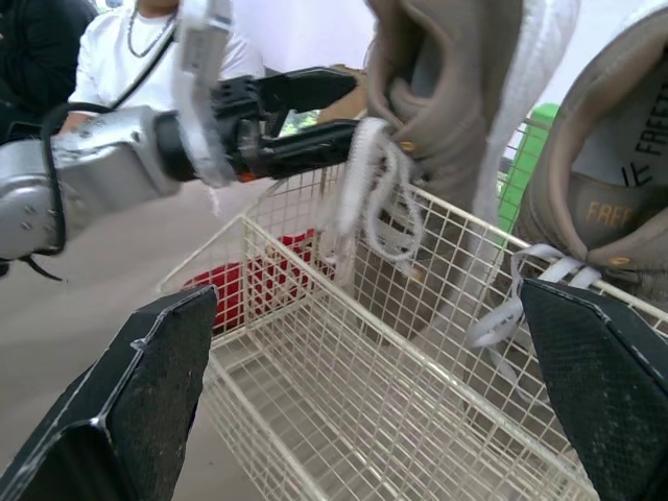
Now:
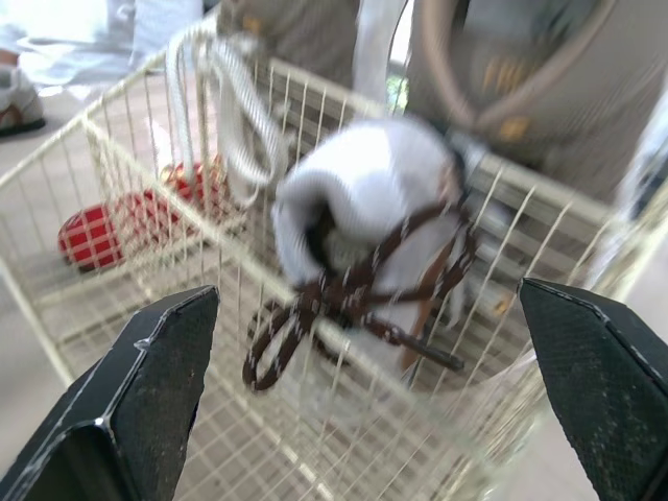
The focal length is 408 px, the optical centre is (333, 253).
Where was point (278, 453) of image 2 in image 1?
[385, 491]
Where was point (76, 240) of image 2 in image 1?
hidden
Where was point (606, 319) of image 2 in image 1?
on the gripper
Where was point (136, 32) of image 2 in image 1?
hidden
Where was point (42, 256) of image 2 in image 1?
hidden
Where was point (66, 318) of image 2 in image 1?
hidden
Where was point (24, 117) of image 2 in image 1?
hidden
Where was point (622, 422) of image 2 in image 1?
on the gripper
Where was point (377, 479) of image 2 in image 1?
out of view
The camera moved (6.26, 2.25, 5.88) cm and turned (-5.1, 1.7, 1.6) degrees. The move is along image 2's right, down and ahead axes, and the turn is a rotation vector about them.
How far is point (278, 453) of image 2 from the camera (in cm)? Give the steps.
Same point in image 1: (385, 491)
Lens distortion: small
Corrected for the turn = (385, 491) rotated by (5.1, -1.7, -1.6) degrees = (376, 443)
Shift in x = 376 - 278 = 98 px
Pixels from centre = 376 - 333 = 43 px
Depth = (focal length · move right - pixels from centre · move ahead) / shift = (408 · 6.26 - 43 · 5.88) / 98 = (2554.08 - 252.84) / 98 = 2301.24 / 98 = 23.5 cm
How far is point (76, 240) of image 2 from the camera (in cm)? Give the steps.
Same point in image 1: hidden, so can't triangulate
Depth by eye ≈ 30.1 cm
